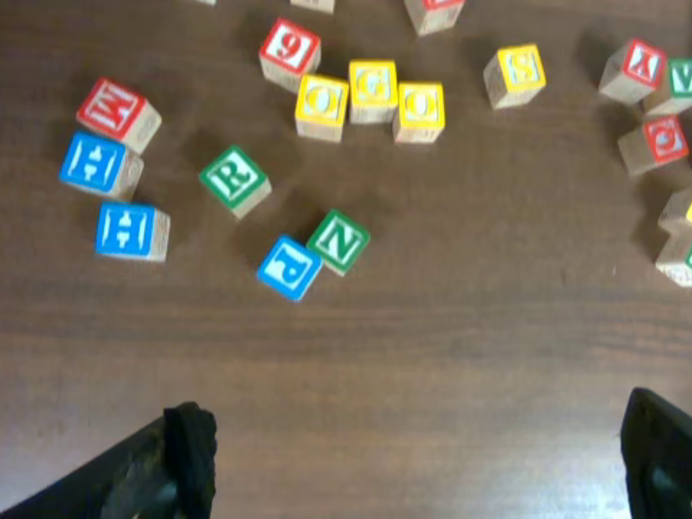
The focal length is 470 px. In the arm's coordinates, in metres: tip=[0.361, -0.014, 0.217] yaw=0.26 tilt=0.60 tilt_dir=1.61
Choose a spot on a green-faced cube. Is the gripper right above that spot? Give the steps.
Green-faced cube: pixel (339, 240)
Spot straight below the gripper: (349, 349)
Offset right in the picture ≈ -0.009 m
Offset up in the picture ≈ 0.070 m
Picture right, in the arm's axes = (cos(yaw), sin(yaw)) = (cos(0.26), sin(0.26)) = (0.966, 0.257)
Picture up, in the arm's axes = (-sin(yaw), cos(yaw)) = (-0.257, 0.966)
Move = offset right × picture right + offset up × picture up = -0.009 × (0.966, 0.257) + 0.070 × (-0.257, 0.966) = (-0.027, 0.065) m
Goal = tip + move = (0.361, -0.014) + (-0.027, 0.065) = (0.334, 0.051) m
Length of the move = √((-0.027)² + 0.065²) = 0.070 m
Lined up (within 0.02 m)? 0.070 ≥ 0.02, so no
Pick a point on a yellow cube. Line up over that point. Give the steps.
Yellow cube: pixel (420, 123)
Spot straight below the gripper: (349, 349)
Offset right in the picture ≈ 0.041 m
Offset up in the picture ≈ 0.150 m
Picture right, in the arm's axes = (cos(yaw), sin(yaw)) = (cos(0.26), sin(0.26)) = (0.966, 0.257)
Picture up, in the arm's axes = (-sin(yaw), cos(yaw)) = (-0.257, 0.966)
Move = offset right × picture right + offset up × picture up = 0.041 × (0.966, 0.257) + 0.150 × (-0.257, 0.966) = (0.001, 0.155) m
Goal = tip + move = (0.361, -0.014) + (0.001, 0.155) = (0.362, 0.141) m
Length of the move = √(0.001² + 0.155²) = 0.155 m
Lined up before the move (within 0.02 m)? 0.155 ≥ 0.02, so no
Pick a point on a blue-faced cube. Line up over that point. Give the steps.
Blue-faced cube: pixel (291, 267)
Spot straight below the gripper: (349, 349)
Offset right in the picture ≈ -0.038 m
Offset up in the picture ≈ 0.052 m
Picture right, in the arm's axes = (cos(yaw), sin(yaw)) = (cos(0.26), sin(0.26)) = (0.966, 0.257)
Picture up, in the arm's axes = (-sin(yaw), cos(yaw)) = (-0.257, 0.966)
Move = offset right × picture right + offset up × picture up = -0.038 × (0.966, 0.257) + 0.052 × (-0.257, 0.966) = (-0.050, 0.040) m
Goal = tip + move = (0.361, -0.014) + (-0.050, 0.040) = (0.311, 0.026) m
Length of the move = √((-0.050)² + 0.040²) = 0.064 m
Lined up before the move (within 0.02 m)? 0.064 ≥ 0.02, so no
